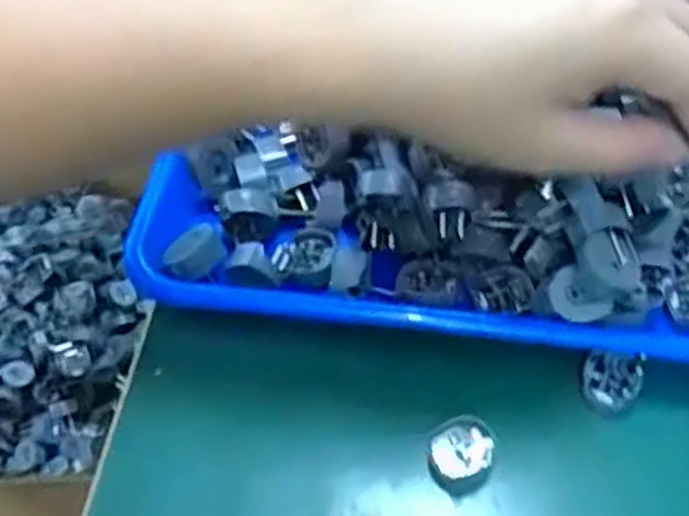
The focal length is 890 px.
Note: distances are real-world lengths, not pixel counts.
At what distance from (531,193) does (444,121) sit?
106mm

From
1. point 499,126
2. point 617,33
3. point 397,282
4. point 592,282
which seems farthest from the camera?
point 397,282

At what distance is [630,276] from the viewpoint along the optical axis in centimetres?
37.3

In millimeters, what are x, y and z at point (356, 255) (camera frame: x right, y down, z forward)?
(6, -1, 420)

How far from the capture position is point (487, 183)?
0.418 m

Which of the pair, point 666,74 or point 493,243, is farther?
point 493,243

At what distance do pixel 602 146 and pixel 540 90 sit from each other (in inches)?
1.47

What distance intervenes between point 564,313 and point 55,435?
2.011 feet

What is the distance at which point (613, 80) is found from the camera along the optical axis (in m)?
0.296

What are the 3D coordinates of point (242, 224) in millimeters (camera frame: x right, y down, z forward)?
(-51, -17, 444)

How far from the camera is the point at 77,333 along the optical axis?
2.815 feet

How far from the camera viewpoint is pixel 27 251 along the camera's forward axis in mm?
934

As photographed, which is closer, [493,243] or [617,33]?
[617,33]

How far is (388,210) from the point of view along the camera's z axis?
41.5 centimetres

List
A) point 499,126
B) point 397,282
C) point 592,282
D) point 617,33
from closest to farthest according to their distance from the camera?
1. point 617,33
2. point 499,126
3. point 592,282
4. point 397,282

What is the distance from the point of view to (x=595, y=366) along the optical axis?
39.4 centimetres

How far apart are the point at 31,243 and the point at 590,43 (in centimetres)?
76.9

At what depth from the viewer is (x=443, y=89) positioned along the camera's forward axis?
31.0 centimetres

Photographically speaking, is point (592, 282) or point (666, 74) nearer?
point (666, 74)

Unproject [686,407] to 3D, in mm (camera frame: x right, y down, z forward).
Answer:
(153, 67, 391)

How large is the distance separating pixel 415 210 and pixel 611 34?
14.8 cm

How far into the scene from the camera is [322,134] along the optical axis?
1.435 feet

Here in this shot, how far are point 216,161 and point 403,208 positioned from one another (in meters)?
0.106
